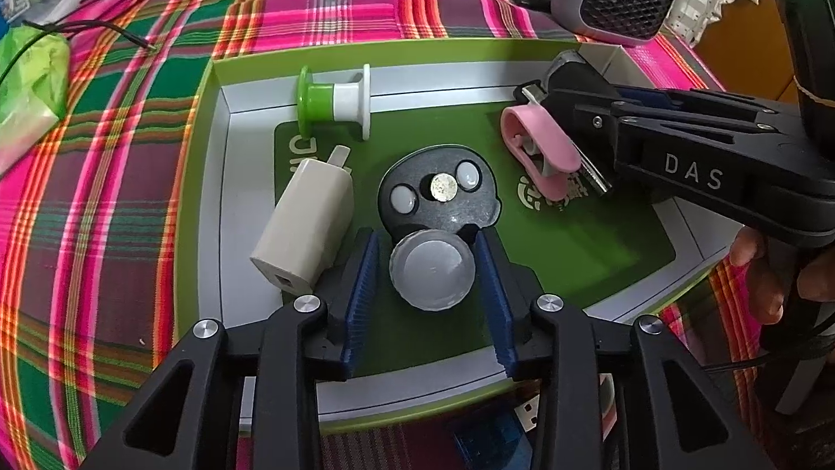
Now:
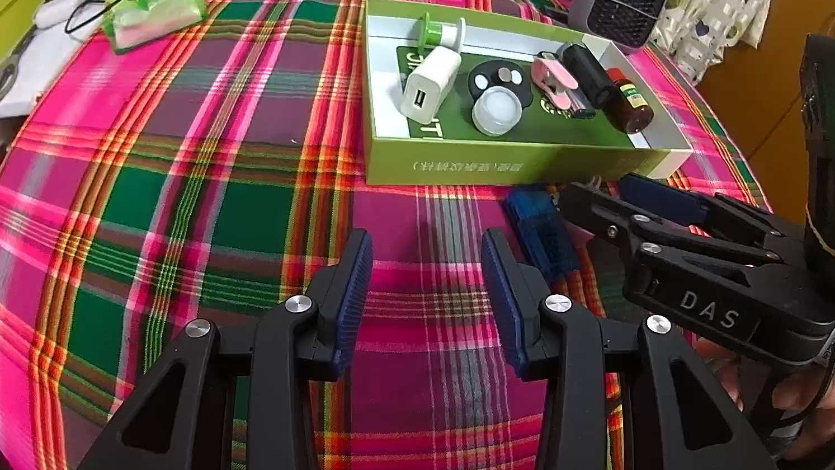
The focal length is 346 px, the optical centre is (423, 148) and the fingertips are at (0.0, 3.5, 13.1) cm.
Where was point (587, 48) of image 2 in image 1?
[586, 62]
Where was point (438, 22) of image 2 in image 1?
[327, 79]
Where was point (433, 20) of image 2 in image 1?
[319, 79]
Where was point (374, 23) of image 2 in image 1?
[235, 95]
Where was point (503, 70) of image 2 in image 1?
[441, 178]
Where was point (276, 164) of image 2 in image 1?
[130, 379]
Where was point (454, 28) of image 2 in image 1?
[355, 86]
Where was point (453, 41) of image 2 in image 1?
[355, 108]
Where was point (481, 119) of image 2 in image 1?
[404, 290]
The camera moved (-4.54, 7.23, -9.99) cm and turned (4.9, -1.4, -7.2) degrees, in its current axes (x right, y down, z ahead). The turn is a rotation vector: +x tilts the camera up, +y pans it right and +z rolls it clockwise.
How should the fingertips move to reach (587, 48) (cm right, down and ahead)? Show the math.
Same point in image 1: (586, 62)
Lens distortion: too large to triangulate
Depth by eye ≈ 28.0 cm
Right of the camera ≈ 14.9 cm
Down from the camera ≈ -9.1 cm
From the fingertips = (right, down, depth) − fingertips = (14.9, -9.1, 28.0) − (0.0, 3.5, 13.1) = (14.9, -12.6, 14.9) cm
Would the fingertips close on that exact spot? no
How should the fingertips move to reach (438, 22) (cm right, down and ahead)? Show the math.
Same point in image 1: (327, 79)
Lens distortion: small
Without the rotation = (327, 79) rotated by (-4.9, 1.4, 7.2) degrees = (345, 99)
Disparity in x = 345 − 438 = -93 px
Pixels from centre = 345 − 423 = -78 px
Depth = (focal length × move right − pixels from centre × move ahead) ÷ disparity = (346 × (-4.54) − (-78) × (-9.99)) ÷ (-93) = (-1570.84 − 779.22) ÷ (-93) = -2350.06 ÷ (-93) = 25.3 cm
Right of the camera ≈ 1.1 cm
Down from the camera ≈ -9.7 cm
From the fingertips = (right, down, depth) − fingertips = (1.1, -9.7, 25.3) − (0.0, 3.5, 13.1) = (1.1, -13.2, 12.2) cm
Would the fingertips close on that exact spot? no
